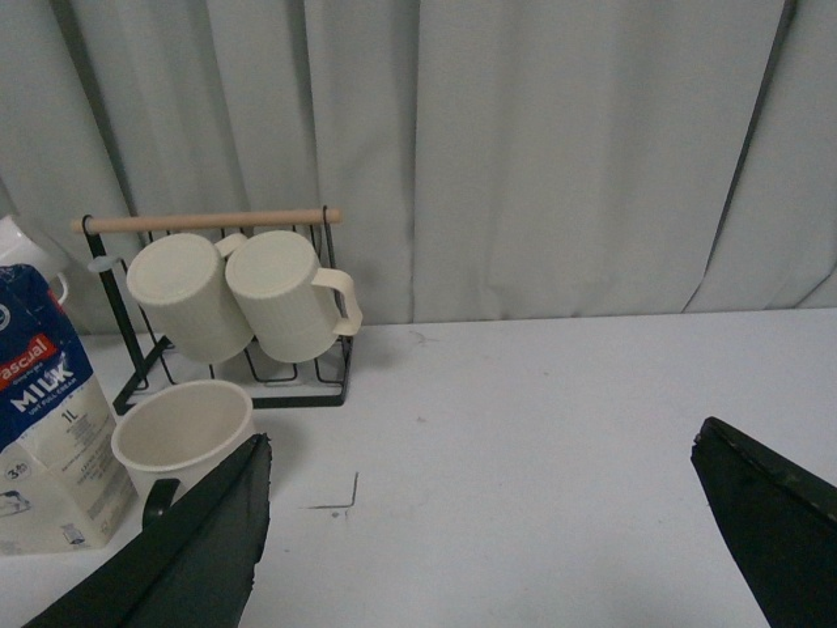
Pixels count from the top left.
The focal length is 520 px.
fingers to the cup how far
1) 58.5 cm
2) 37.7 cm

2

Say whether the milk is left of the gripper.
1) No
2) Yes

2

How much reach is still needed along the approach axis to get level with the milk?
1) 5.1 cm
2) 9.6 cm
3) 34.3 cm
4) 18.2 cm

4

